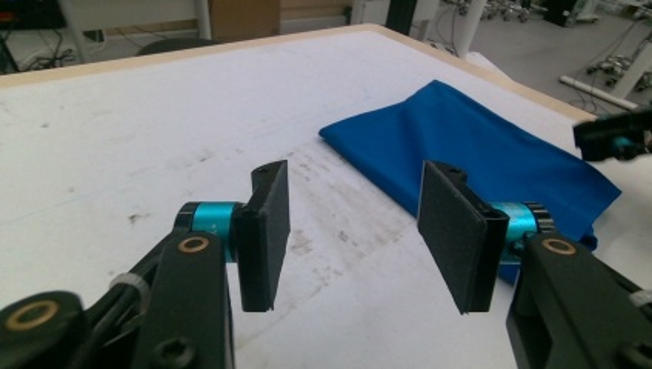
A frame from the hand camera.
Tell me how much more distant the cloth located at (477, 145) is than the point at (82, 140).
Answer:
Approx. 5.5 cm.
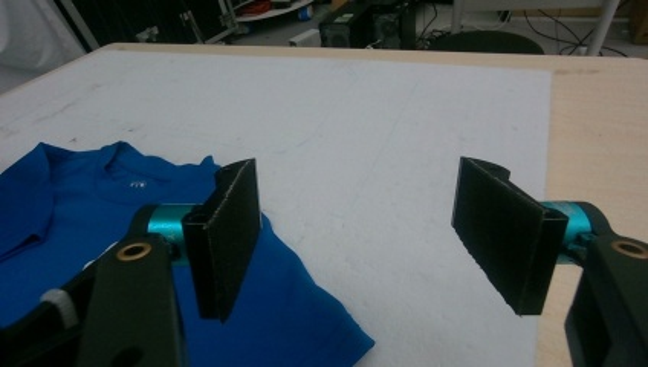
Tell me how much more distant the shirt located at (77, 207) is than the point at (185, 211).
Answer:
Approx. 21.5 cm.
